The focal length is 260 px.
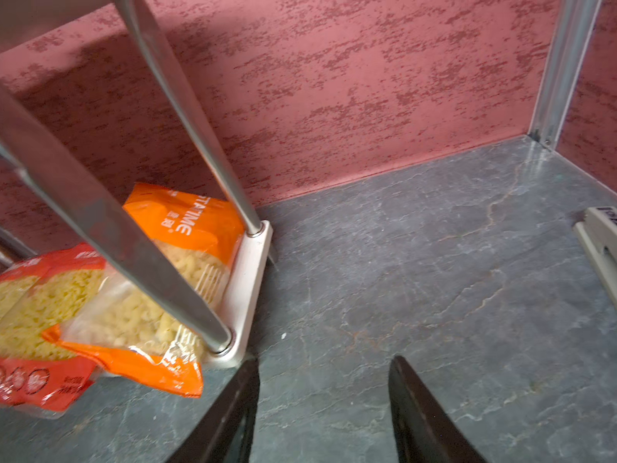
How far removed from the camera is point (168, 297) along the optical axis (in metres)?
0.213

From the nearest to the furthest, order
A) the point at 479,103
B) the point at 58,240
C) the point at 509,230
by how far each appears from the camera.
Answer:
the point at 509,230 → the point at 479,103 → the point at 58,240

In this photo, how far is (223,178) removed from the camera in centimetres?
32.7

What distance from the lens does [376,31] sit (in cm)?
38.2

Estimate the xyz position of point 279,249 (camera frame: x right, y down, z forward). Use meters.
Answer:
(-0.049, 0.028, 0.449)

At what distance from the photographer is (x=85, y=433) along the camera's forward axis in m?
0.335

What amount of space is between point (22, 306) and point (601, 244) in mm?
691

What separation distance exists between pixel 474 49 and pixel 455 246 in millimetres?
302

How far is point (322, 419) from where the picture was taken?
0.862 feet

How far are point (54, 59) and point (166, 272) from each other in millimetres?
439

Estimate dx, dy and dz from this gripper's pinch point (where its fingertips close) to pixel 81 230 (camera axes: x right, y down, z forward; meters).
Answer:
(-0.135, -0.049, 0.062)

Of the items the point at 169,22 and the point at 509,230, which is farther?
the point at 169,22

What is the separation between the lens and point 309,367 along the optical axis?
0.300 m

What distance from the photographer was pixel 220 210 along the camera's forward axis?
37.3 cm

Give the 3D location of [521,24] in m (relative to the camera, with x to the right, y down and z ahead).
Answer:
(0.327, -0.297, 0.377)

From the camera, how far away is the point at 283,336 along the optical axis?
0.337 meters

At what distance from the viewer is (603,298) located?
25.2 centimetres

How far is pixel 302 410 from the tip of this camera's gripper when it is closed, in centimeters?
21.8

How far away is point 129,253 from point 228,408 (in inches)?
6.07

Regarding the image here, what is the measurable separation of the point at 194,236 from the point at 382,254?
0.829 ft

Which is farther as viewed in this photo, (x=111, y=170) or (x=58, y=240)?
(x=58, y=240)

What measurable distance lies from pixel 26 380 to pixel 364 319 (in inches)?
14.48

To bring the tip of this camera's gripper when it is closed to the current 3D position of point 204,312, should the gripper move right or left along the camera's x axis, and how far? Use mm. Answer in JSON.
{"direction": "left", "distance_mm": 99}

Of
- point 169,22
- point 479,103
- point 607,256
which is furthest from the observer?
point 479,103

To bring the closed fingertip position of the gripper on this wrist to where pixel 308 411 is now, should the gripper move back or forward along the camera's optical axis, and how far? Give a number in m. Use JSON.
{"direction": "forward", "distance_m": 0.176}

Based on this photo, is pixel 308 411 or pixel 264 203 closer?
pixel 308 411

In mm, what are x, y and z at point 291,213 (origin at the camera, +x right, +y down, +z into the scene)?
(-32, -34, 509)
